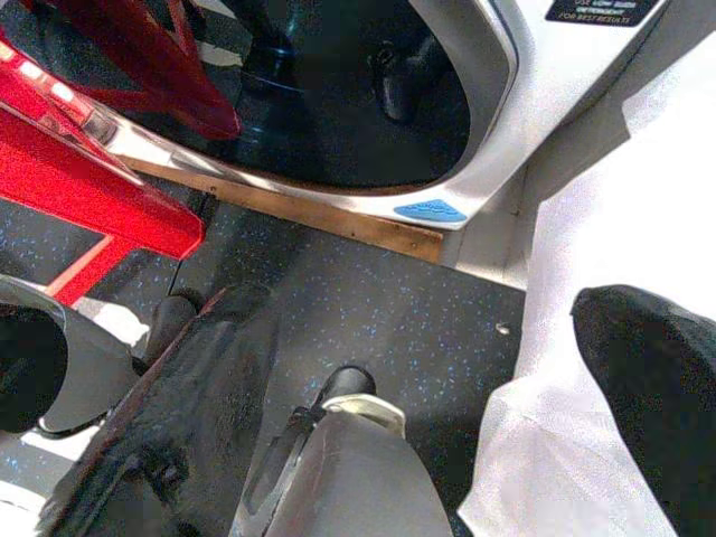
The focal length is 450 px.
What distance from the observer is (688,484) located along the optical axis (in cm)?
6.9

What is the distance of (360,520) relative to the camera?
0.139 meters

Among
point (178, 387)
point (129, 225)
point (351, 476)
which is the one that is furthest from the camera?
point (129, 225)

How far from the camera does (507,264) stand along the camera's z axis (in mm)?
802

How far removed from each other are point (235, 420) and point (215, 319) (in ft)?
0.054

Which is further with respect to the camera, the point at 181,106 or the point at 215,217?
the point at 215,217

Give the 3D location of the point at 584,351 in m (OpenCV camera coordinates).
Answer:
(0.050, 0.019, 0.099)

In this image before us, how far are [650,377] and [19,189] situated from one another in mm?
498

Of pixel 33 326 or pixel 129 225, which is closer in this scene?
pixel 33 326

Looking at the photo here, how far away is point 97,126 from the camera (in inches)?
32.62

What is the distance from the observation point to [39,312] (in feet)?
0.965

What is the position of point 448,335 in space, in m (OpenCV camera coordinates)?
(0.125, 0.095, 0.615)

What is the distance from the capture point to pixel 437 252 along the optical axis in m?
0.702

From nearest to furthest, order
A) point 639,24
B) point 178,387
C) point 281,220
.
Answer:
1. point 178,387
2. point 639,24
3. point 281,220

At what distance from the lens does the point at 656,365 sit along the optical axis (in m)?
0.074

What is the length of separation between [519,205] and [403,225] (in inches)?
9.51

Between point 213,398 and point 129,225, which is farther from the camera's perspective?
point 129,225

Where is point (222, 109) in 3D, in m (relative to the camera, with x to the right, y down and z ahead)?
(-0.172, -0.200, 0.571)

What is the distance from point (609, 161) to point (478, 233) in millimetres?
564

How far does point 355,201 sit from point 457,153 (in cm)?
24.9

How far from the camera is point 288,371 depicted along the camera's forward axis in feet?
2.041

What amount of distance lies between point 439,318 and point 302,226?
0.764 feet

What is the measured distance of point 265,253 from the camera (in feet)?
2.119
